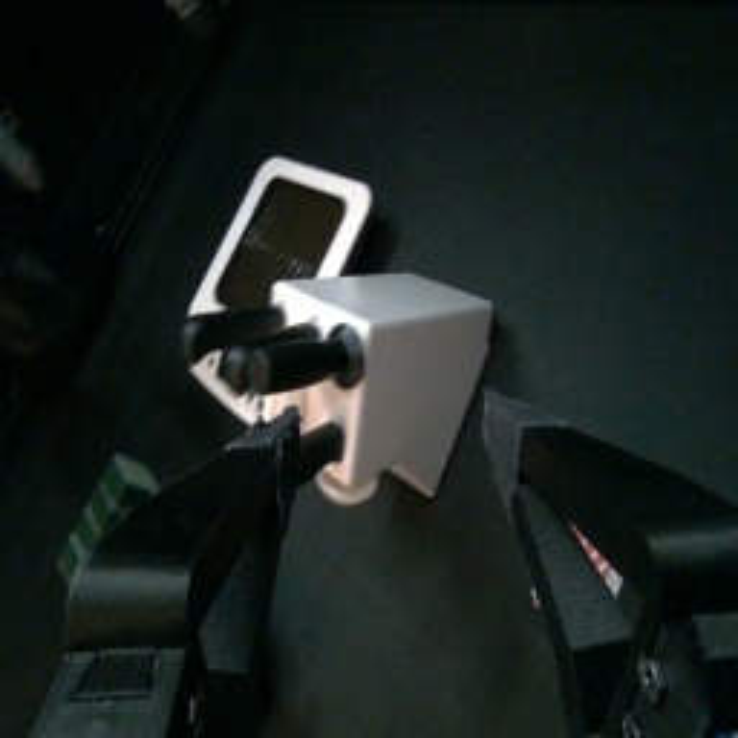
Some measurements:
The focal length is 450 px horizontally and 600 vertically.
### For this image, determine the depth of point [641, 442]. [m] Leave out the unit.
0.246

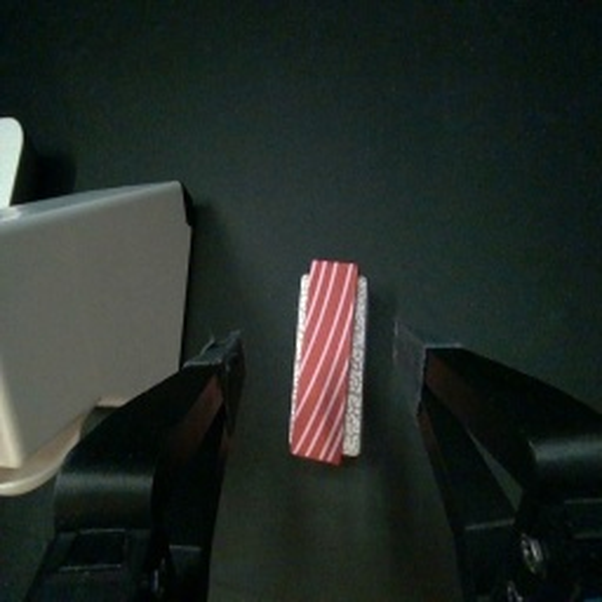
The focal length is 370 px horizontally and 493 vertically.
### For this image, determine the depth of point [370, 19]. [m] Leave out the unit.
0.238

